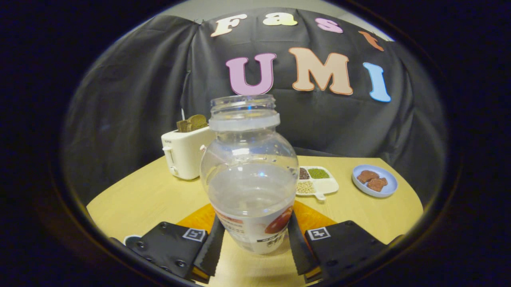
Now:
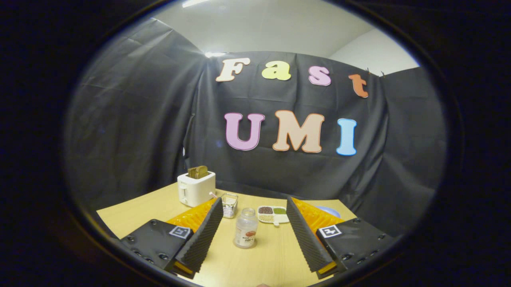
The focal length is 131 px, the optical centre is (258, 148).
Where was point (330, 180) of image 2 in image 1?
[368, 132]
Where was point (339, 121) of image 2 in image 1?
[365, 64]
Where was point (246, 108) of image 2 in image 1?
[251, 52]
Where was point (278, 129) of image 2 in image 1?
[296, 66]
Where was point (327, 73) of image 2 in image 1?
[336, 25]
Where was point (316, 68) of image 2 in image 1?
[322, 19]
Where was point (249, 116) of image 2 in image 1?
[256, 57]
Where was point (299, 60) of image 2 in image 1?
[302, 13]
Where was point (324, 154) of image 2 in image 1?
[357, 98]
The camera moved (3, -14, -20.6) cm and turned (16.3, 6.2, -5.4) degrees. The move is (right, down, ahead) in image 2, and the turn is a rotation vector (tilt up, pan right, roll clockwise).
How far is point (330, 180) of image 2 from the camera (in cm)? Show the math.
In image 1: (368, 132)
Lens distortion: too large to triangulate
Depth by eye ~ 75.8 cm
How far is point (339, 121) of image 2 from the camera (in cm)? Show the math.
In image 1: (365, 64)
Lens distortion: too large to triangulate
Depth by eye ~ 76.8 cm
